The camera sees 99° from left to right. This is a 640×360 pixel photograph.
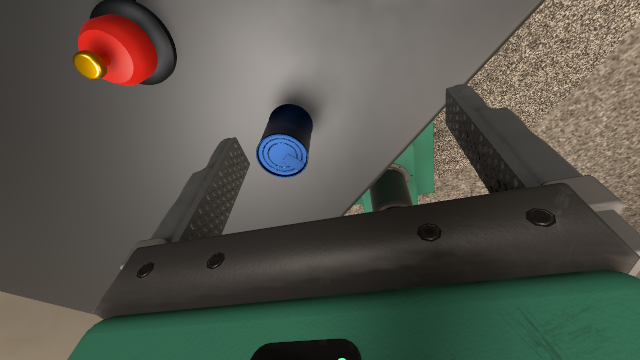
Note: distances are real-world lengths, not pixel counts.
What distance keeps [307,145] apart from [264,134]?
5.2 centimetres

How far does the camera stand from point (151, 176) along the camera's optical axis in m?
0.458

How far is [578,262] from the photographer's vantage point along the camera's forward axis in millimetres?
46

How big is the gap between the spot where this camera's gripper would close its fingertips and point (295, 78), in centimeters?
22.1

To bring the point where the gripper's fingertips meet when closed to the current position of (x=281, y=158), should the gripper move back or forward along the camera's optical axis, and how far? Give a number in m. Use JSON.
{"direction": "forward", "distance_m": 0.179}

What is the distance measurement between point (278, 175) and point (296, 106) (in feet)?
0.314

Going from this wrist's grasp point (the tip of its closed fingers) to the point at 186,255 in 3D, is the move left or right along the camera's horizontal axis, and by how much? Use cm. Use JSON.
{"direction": "left", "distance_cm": 4.4}

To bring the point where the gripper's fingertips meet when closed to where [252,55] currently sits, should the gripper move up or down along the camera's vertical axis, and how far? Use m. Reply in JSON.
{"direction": "up", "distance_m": 0.121}

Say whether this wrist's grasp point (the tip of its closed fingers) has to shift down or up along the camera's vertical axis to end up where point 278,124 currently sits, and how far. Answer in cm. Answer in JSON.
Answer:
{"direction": "up", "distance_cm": 3.8}

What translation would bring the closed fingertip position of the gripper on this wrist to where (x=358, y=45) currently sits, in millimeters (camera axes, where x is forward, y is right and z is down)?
(167, 35, -127)

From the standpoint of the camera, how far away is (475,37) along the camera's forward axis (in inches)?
12.04

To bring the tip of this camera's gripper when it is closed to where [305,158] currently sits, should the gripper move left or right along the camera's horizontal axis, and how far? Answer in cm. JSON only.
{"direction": "left", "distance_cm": 2.6}

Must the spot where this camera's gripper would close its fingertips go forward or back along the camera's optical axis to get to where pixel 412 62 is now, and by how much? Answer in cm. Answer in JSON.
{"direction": "forward", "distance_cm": 17.5}

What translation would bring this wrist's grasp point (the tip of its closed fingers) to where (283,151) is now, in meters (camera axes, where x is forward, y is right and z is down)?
(0.173, -0.052, -0.006)

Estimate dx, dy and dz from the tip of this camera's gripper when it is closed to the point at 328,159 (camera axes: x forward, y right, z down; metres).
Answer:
(0.269, 0.004, -0.004)

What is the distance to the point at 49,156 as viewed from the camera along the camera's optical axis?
441mm

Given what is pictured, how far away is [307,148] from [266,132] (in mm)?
51

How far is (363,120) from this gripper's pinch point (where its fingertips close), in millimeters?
237

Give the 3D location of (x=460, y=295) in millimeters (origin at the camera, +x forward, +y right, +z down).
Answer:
(46, 24, 19)

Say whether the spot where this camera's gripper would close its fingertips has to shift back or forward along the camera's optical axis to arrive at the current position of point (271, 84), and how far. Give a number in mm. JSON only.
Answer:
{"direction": "forward", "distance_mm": 200}
